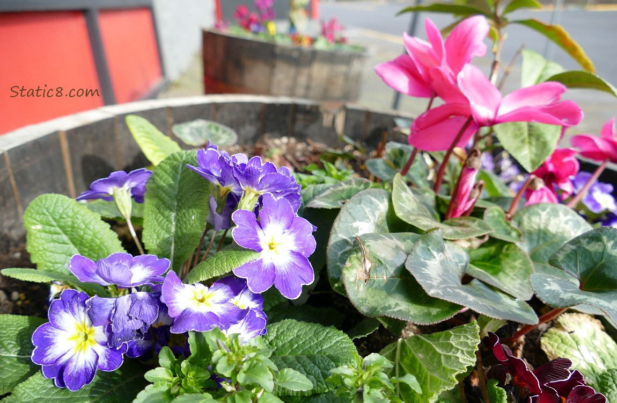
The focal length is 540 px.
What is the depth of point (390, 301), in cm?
20.9
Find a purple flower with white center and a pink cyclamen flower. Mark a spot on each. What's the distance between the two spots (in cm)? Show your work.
Purple flower with white center: at (276, 247), depth ≈ 20.3 cm
Pink cyclamen flower: at (489, 110), depth ≈ 23.7 cm
Difference in the image plane ≈ 10.8 cm
Depth difference = 23.7 − 20.3 = 3.4 cm
Distance = √(difference in the image plane² + depth difference²) = √(10.8² + 3.4²) = 11.3 cm
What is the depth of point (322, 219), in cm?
25.9
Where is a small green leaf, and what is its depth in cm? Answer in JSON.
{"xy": [449, 275], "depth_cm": 21.8}
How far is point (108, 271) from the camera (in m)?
0.190
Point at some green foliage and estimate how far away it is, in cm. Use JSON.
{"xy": [175, 209], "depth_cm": 24.1}
